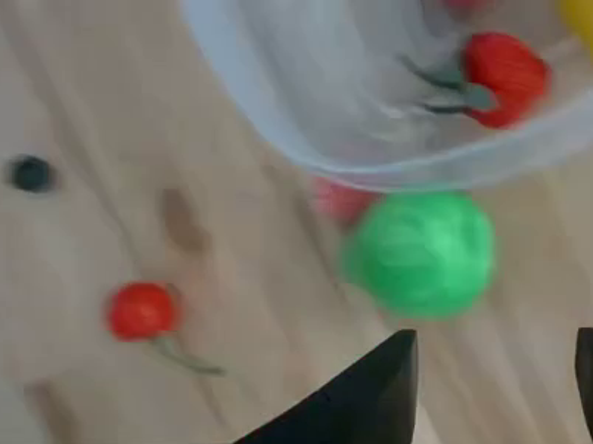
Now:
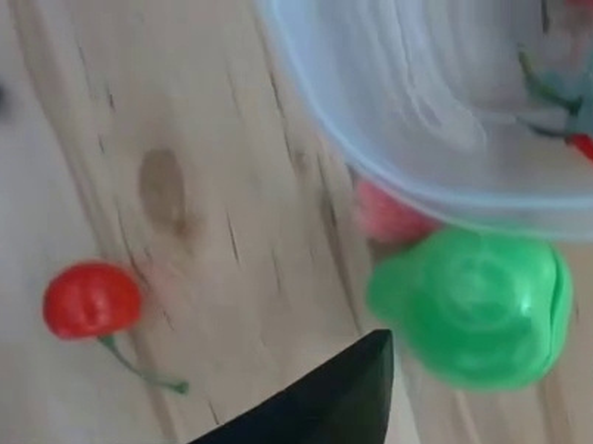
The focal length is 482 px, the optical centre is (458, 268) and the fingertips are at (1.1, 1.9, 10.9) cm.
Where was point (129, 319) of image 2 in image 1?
[169, 320]
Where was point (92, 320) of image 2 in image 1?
[142, 325]
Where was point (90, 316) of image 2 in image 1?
[140, 322]
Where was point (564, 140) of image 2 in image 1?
[461, 113]
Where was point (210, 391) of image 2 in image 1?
[241, 370]
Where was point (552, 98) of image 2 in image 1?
[438, 83]
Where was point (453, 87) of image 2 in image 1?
[367, 93]
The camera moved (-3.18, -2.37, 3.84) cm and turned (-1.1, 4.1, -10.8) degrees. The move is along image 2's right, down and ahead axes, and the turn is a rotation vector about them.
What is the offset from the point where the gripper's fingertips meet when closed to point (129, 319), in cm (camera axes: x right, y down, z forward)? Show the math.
Same point in image 1: (169, 320)
Lens distortion: small
Corrected for the turn = (169, 320) rotated by (1.1, -4.1, 10.8) degrees = (116, 252)
Disparity in y = 252 - 319 = -67 px
Pixels from centre = 252 - 268 = -16 px
Depth = (focal length * move down - pixels from centre * move ahead) / disparity = (482 * (-2.37) - (-16) * 3.84) / (-67) = (-1142.34 - (-61.44)) / (-67) = -1080.9 / (-67) = 16.1 cm
Right of the camera ≈ -11.2 cm
Down from the camera ≈ 1.7 cm
Offset = (right, down, depth) - fingertips = (-11.2, 1.7, 16.1) - (1.1, 1.9, 10.9) = (-12.3, -0.2, 5.2) cm
Between the fingers? no
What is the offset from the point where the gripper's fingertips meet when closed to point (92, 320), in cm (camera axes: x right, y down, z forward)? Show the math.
Same point in image 1: (142, 325)
Lens distortion: small
Corrected for the turn = (142, 325) rotated by (1.1, -4.1, 10.8) degrees = (86, 252)
Disparity in y = 252 - 320 = -68 px
Pixels from centre = 252 - 268 = -16 px
Depth = (focal length * move down - pixels from centre * move ahead) / disparity = (482 * (-2.37) - (-16) * 3.84) / (-68) = (-1142.34 - (-61.44)) / (-68) = -1080.9 / (-68) = 15.9 cm
Right of the camera ≈ -12.3 cm
Down from the camera ≈ 1.7 cm
Offset = (right, down, depth) - fingertips = (-12.3, 1.7, 15.9) - (1.1, 1.9, 10.9) = (-13.4, -0.2, 5.0) cm
Between the fingers? no
